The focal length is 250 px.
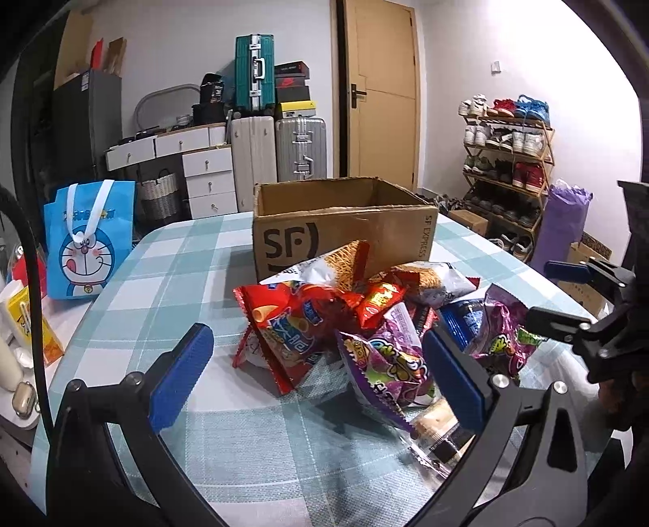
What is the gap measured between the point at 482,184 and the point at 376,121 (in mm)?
1435

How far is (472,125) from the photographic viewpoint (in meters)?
1.76

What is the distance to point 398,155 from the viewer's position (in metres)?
2.91

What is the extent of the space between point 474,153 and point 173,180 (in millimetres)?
2845

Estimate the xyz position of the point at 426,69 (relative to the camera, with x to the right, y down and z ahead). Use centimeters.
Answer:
(150.0, -255.5, 249.7)

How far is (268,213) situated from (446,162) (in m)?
2.92

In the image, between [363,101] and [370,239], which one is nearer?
[370,239]

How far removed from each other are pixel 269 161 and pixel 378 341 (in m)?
2.09

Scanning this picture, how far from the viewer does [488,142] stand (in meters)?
1.51

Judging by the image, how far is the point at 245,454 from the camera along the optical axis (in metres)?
0.15

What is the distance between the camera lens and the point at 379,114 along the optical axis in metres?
2.58

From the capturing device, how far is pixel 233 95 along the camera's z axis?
1.85m

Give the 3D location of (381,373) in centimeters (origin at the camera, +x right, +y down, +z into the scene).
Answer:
(4.9, 9.1, 17.3)

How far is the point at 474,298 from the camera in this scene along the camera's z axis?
285mm

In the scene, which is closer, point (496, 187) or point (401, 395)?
point (401, 395)

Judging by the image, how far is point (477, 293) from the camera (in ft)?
0.97

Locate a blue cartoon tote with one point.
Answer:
(87,239)

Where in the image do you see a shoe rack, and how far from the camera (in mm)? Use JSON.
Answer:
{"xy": [506, 161], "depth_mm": 1540}

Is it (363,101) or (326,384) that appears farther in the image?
(363,101)
